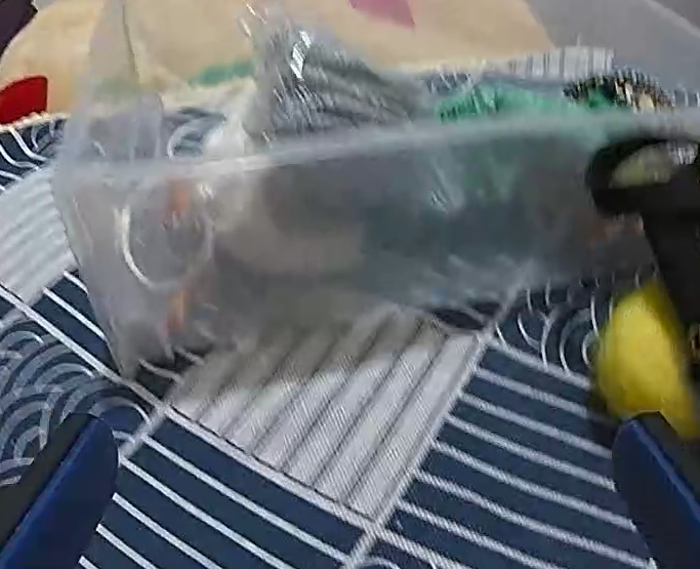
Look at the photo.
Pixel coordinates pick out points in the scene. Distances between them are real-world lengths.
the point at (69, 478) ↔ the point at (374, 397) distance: 11.1 cm
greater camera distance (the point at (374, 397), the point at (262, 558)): the point at (374, 397)
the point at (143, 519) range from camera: 15.8 cm
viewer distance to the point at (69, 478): 9.0 cm
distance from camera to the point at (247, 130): 16.6 cm
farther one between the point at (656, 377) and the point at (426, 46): the point at (426, 46)
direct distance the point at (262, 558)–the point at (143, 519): 3.5 cm
